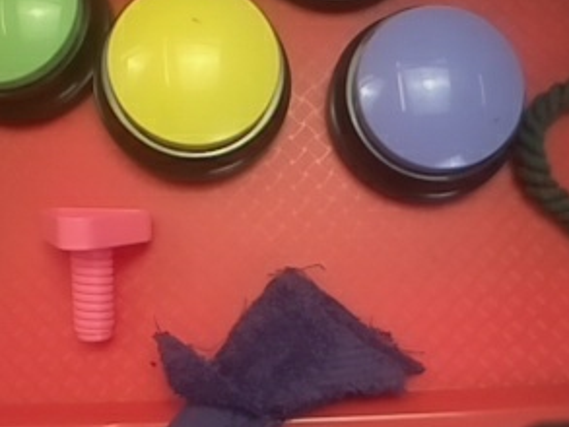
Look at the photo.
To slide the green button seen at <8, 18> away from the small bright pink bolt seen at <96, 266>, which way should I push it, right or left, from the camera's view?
left
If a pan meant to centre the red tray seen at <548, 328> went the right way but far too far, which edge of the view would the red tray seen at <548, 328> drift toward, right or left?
left
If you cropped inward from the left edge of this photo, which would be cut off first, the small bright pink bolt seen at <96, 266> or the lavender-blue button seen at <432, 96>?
the small bright pink bolt
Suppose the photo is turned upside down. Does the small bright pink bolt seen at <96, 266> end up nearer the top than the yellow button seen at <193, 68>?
yes
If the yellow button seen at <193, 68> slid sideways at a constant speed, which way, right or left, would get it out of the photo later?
right
